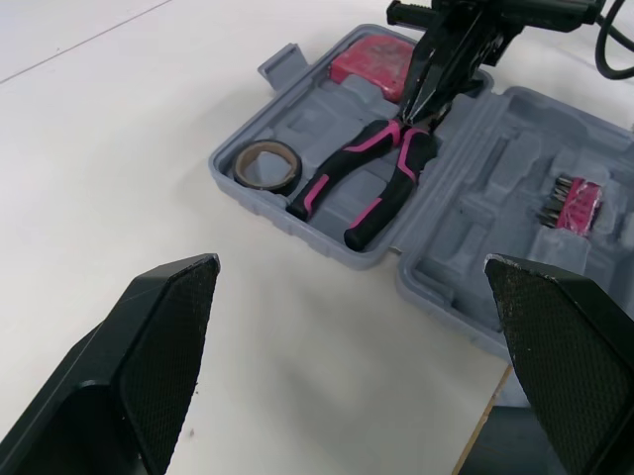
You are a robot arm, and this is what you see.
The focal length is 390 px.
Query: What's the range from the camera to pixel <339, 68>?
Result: ~29.4 cm
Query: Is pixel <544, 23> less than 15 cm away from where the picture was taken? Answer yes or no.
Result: no
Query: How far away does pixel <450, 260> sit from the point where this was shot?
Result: ~21.8 cm
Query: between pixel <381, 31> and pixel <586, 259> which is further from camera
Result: pixel <381, 31>
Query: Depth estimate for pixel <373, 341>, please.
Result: ~19.8 cm
